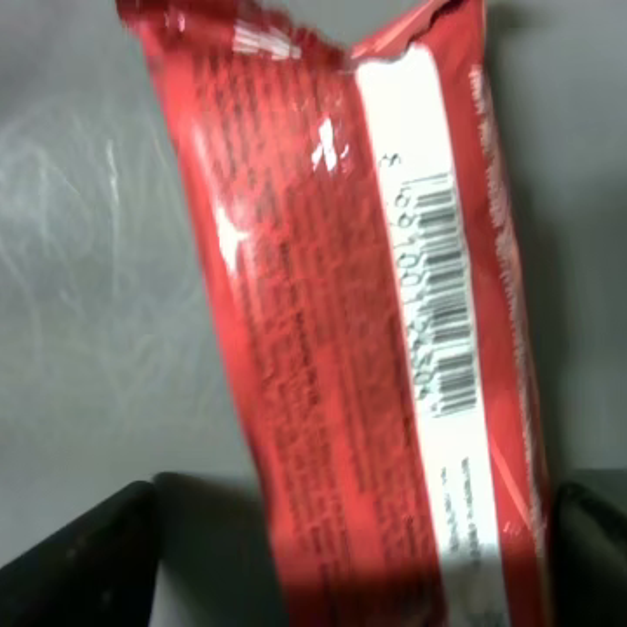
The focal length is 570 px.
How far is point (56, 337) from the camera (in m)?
0.092
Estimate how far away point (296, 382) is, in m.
0.080
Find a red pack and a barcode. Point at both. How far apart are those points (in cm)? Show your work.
Red pack: pixel (335, 140), depth ≈ 7.6 cm
Barcode: pixel (446, 394), depth ≈ 8.0 cm
Offset across the image ≈ 3.8 cm
Depth offset = 8.0 - 7.6 = 0.4 cm
Distance = sqrt(offset across the image^2 + depth offset^2) = sqrt(3.8^2 + 0.4^2) = 3.8 cm
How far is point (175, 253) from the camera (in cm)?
9.0
